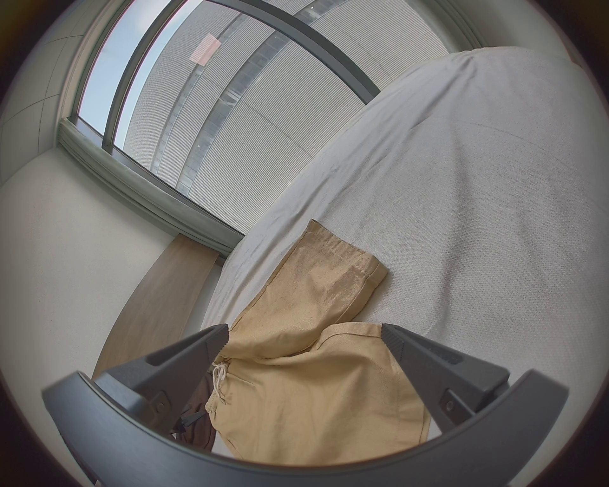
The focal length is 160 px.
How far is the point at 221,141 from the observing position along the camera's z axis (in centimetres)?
93.7

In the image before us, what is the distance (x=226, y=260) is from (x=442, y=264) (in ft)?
4.62

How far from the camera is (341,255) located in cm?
24.8

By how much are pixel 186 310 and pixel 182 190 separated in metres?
0.93

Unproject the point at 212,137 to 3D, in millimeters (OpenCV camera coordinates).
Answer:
(-625, -723, 916)

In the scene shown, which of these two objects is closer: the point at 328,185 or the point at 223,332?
the point at 223,332

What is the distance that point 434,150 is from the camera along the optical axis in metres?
0.19

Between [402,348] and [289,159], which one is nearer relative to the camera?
[402,348]

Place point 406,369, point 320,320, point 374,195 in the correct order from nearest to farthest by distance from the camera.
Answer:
point 406,369
point 320,320
point 374,195

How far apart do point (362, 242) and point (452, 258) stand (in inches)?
4.82

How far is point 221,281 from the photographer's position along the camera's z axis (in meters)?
1.03

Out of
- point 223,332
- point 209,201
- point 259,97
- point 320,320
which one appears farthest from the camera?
point 209,201

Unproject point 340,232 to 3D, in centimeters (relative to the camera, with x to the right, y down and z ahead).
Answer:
(6.4, -2.0, 28.4)

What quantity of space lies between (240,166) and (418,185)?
1147 mm

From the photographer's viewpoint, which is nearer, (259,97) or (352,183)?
(352,183)

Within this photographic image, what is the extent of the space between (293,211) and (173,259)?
3.488ft

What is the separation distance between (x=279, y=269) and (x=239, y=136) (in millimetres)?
1004

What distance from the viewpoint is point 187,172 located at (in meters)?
1.04

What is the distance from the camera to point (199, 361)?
0.06 metres

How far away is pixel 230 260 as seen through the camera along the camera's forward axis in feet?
3.75

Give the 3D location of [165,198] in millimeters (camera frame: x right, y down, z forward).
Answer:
(-1041, -337, 983)

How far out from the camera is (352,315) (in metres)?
0.17

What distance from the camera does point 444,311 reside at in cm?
10.4
